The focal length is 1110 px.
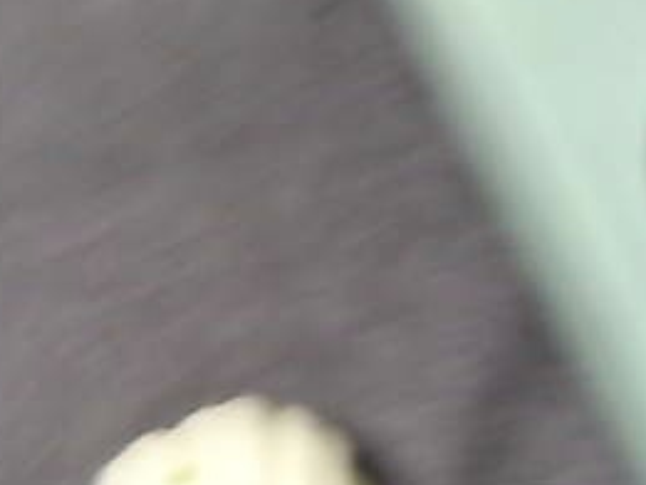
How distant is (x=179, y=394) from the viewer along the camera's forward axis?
0.224 m

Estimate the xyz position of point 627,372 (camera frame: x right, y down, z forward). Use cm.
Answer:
(4.7, 2.0, 17.6)

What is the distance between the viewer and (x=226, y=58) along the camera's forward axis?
0.832ft

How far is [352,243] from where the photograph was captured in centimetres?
23.9

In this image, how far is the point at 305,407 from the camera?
224 millimetres

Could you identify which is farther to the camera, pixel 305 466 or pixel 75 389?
pixel 75 389

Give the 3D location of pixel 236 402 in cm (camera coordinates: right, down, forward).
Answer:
(-1.7, 3.1, 21.2)

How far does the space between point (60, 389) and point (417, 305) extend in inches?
2.98

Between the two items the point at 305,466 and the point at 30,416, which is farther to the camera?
the point at 30,416

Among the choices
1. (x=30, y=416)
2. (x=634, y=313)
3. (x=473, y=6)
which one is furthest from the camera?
(x=30, y=416)

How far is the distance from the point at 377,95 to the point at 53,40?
2.90 inches

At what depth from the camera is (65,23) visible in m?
0.254

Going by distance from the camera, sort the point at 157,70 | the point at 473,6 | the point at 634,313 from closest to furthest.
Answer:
the point at 634,313 < the point at 473,6 < the point at 157,70

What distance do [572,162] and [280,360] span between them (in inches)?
2.92

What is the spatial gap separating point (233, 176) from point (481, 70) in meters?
0.067

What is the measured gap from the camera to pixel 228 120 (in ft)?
0.813

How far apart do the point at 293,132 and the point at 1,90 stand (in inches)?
2.56

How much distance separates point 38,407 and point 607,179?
0.385ft

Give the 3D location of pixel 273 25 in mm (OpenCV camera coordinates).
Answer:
(-11, -49, 258)

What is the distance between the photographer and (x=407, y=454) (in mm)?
222

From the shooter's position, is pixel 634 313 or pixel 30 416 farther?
pixel 30 416

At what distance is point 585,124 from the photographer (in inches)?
7.46

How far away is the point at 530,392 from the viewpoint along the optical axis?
0.751 feet
